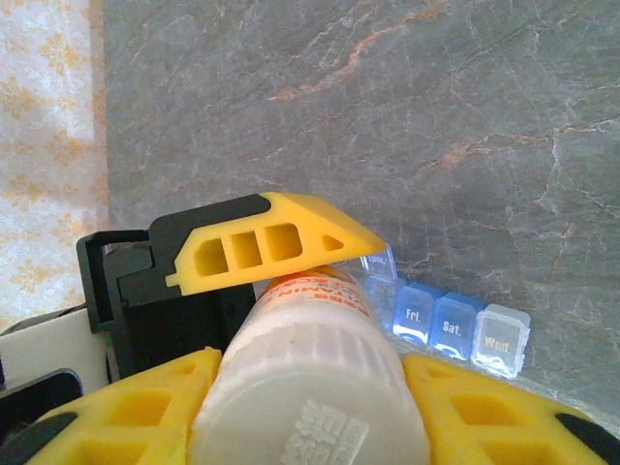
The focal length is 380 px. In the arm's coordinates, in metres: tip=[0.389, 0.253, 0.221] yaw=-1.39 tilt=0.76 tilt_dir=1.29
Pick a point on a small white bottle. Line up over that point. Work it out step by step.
Small white bottle: pixel (310, 388)
Going straight down, the gripper lands at: (515, 250)
Error right in the picture ≈ 0.019 m, after correcting for the viewing angle (in raw pixels, the point is left of the landing spot)
Error up in the picture ≈ 0.013 m, after correcting for the viewing angle (in raw pixels, the point is below the landing spot)
Picture right, in the arm's axes = (cos(yaw), sin(yaw)) = (cos(-1.39), sin(-1.39)) = (0.180, -0.984)
Picture up, in the arm's axes = (-sin(yaw), cos(yaw)) = (0.984, 0.180)
Move = error right * picture right + error up * picture up = 0.019 * (0.180, -0.984) + 0.013 * (0.984, 0.180) = (0.016, -0.016) m
Target = tip + move = (0.389, 0.253) + (0.016, -0.016) = (0.405, 0.237) m
Length of the move = sqrt(0.016^2 + (-0.016)^2) = 0.023 m
Lined up to begin with (within 0.02 m)? 0.023 >= 0.02, so no
